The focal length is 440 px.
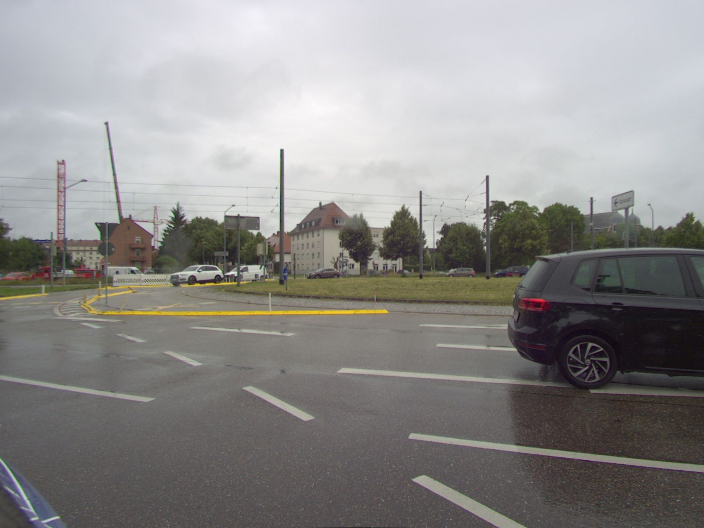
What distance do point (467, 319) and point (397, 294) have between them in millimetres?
5260

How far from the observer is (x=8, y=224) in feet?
157

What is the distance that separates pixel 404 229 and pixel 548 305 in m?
69.3

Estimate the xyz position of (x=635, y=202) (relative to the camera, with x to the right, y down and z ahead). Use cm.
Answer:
(826, -175, 1256)

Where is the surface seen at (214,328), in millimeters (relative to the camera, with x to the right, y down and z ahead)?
(-3021, 1388, 9724)

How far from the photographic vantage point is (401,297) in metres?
14.5

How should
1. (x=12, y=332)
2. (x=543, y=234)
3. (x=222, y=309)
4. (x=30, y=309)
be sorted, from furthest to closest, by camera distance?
(x=543, y=234) → (x=30, y=309) → (x=222, y=309) → (x=12, y=332)

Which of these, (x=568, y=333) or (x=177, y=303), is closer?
(x=568, y=333)

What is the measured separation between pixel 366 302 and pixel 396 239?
192ft

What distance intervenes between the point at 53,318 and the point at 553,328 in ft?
44.4

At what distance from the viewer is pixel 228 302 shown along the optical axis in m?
16.4

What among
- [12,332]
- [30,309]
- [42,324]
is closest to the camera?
[12,332]

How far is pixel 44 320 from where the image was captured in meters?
12.5

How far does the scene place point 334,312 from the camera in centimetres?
1209

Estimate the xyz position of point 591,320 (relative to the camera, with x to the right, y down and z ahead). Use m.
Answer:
(2.59, 0.60, 4.68)

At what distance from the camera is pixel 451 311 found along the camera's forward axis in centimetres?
1198

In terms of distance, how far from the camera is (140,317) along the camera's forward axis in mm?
12550

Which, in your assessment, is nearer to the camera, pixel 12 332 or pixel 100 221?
pixel 12 332

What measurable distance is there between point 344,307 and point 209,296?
8111 millimetres

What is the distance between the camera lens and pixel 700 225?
209 ft

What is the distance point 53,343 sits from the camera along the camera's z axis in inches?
330

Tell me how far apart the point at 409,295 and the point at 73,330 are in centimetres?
977

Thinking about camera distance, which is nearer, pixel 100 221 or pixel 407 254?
pixel 100 221
